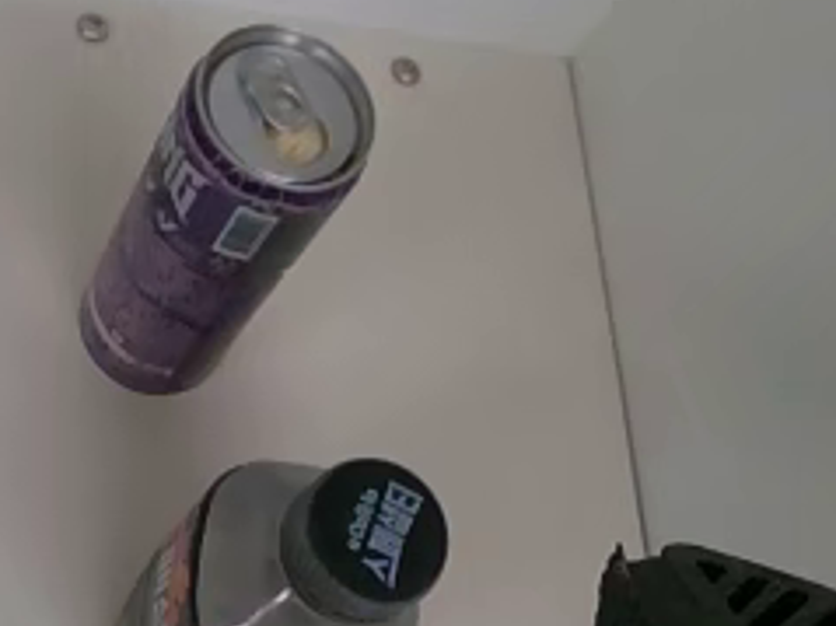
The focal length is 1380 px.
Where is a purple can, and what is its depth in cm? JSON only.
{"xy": [271, 127], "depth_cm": 38.9}
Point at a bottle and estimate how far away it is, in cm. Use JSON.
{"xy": [271, 610], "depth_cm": 36.0}
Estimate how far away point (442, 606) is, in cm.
53.0
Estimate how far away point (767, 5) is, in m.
0.513
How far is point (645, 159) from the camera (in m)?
0.582
